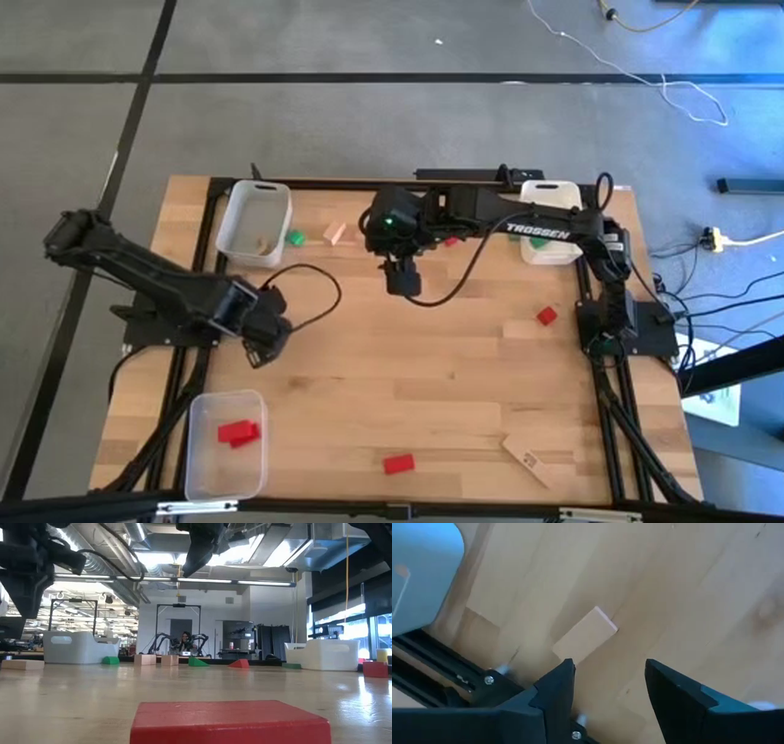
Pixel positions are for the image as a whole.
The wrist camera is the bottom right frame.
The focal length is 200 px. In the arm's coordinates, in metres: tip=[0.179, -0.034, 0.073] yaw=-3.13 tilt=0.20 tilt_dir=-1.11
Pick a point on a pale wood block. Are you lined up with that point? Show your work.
Pale wood block: pixel (585, 643)
Where the gripper would land: (608, 641)
Gap right in the picture: about -0.022 m
Gap up in the picture: about -0.003 m
Picture right, in the arm's axes = (cos(yaw), sin(yaw)) = (cos(-3.13), sin(-3.13)) = (-1.000, -0.012)
Picture up, in the arm's axes = (-sin(yaw), cos(yaw)) = (0.012, -1.000)
Move = gap right * picture right + gap up * picture up = -0.022 * (-1.000, -0.012) + (-0.003) * (0.012, -1.000) = (0.022, 0.003) m
New position = tip + move = (0.179, -0.034) + (0.022, 0.003) = (0.201, -0.031) m
Distance to move = sqrt(0.022^2 + 0.003^2) = 0.022 m
Lined up (within 0.02 m)? 0.022 >= 0.02, so no
